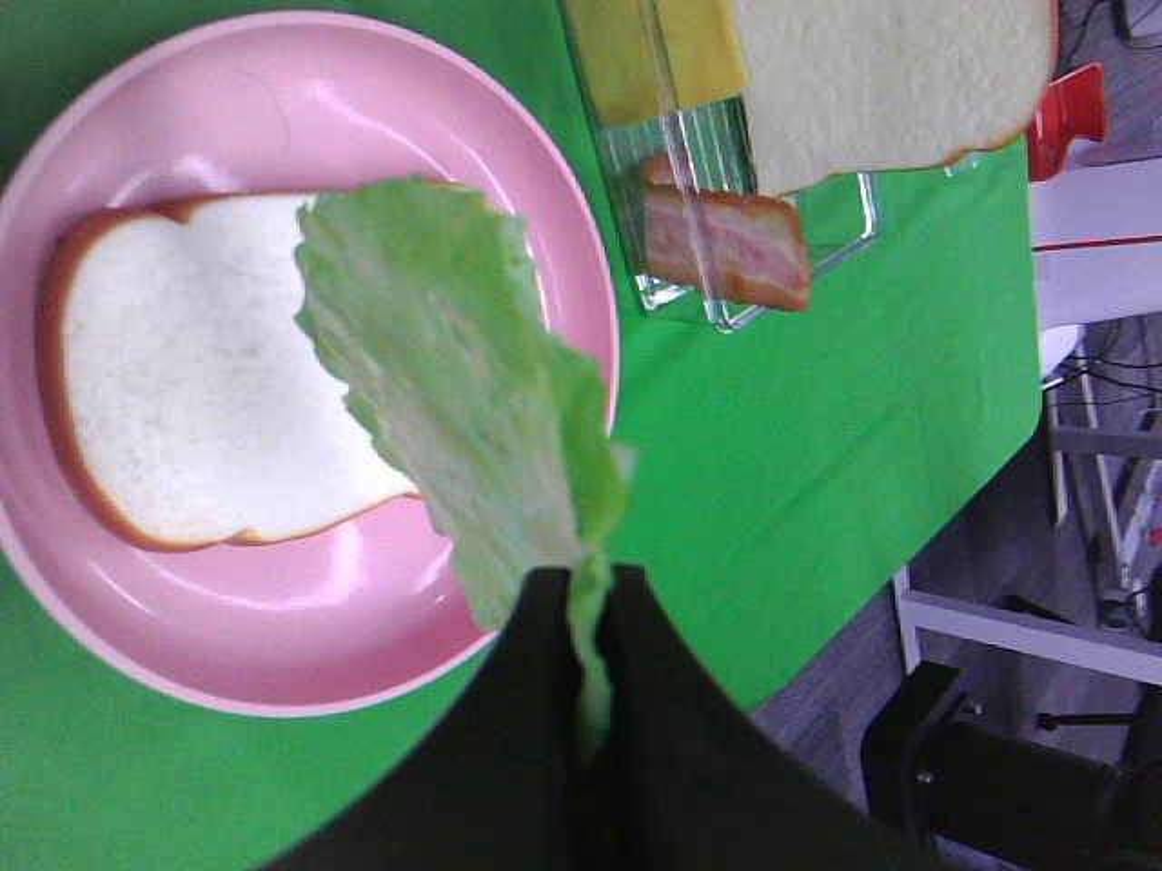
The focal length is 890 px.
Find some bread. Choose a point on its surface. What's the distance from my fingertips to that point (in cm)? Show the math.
Where the fingertips would meet: pixel (577, 631), depth ≈ 12.1 cm
Bread: pixel (200, 421), depth ≈ 24.2 cm
Forward = object depth - fingertip depth = 24.2 - 12.1 = 12.1 cm
Right of the fingertips ≈ -10.1 cm
Down from the fingertips ≈ -2.5 cm
Distance = √(forward² + right² + down²) = √(12.1² + (-10.1)² + (-2.5)²) = 16.0 cm
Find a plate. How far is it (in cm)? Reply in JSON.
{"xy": [333, 621], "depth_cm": 28.9}
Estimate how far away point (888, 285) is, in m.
0.547
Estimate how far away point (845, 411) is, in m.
0.521
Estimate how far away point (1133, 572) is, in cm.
319.6
